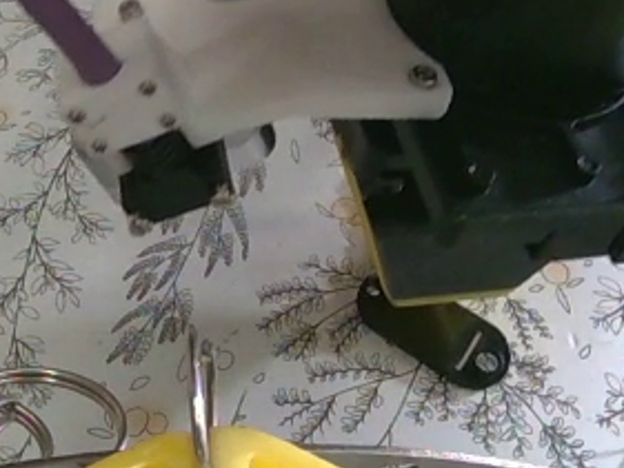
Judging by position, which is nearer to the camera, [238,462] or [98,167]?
[238,462]

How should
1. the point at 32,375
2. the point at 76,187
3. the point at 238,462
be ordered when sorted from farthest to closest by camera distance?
the point at 76,187 > the point at 32,375 > the point at 238,462

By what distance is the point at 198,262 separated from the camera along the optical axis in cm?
28.1

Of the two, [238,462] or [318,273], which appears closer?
[238,462]

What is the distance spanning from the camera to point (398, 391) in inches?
10.34

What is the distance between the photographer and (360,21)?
7.03 inches

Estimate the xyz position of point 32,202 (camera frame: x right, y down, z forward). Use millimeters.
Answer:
(-96, -10, 289)

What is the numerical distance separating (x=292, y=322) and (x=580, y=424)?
0.284 feet

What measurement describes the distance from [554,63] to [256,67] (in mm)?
56

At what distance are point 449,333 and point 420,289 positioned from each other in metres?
0.048

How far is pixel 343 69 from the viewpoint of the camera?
17.1 centimetres

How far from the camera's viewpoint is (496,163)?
173 mm

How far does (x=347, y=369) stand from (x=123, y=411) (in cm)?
6.7

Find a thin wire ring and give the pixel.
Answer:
(200, 384)

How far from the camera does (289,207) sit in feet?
0.974

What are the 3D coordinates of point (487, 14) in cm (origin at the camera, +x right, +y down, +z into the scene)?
(3.2, -4.1, 16.4)

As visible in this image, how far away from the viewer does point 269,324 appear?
271mm

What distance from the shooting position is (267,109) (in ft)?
0.546
